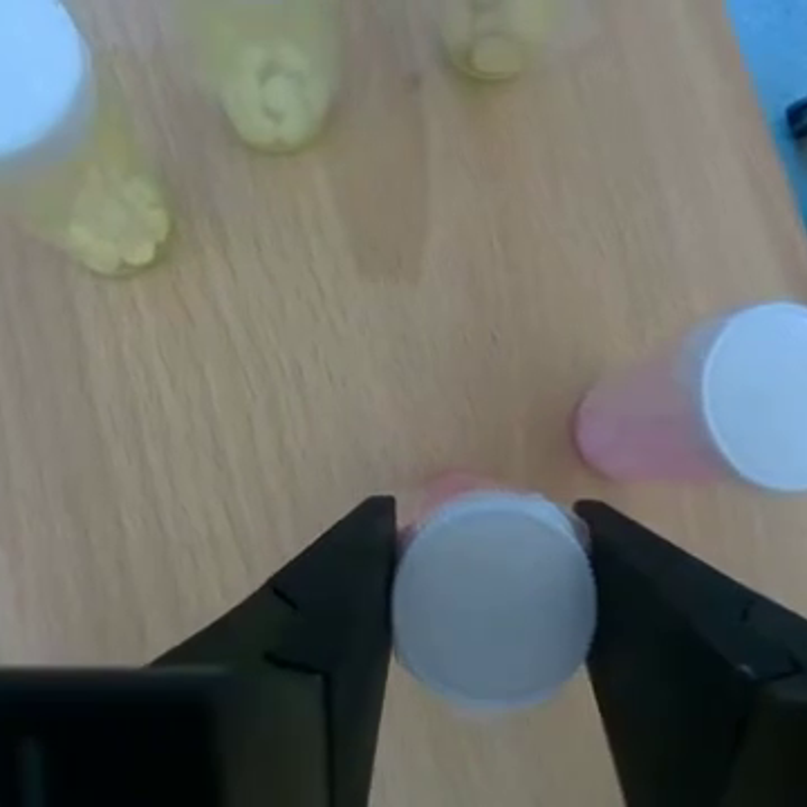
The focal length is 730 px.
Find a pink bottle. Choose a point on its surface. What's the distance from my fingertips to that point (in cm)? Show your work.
Where the fingertips would meet: pixel (490, 538), depth ≈ 11.0 cm
Pink bottle: pixel (747, 404), depth ≈ 9.8 cm
Ahead = object depth - fingertip depth = 9.8 - 11.0 = -1.2 cm
Right of the fingertips ≈ 3.4 cm
Down from the fingertips ≈ -2.0 cm
Distance = √(ahead² + right² + down²) = √((-1.2)² + 3.4² + (-2.0)²) = 4.1 cm
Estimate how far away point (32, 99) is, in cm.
9.2
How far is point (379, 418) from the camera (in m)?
0.155
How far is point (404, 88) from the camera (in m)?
0.162
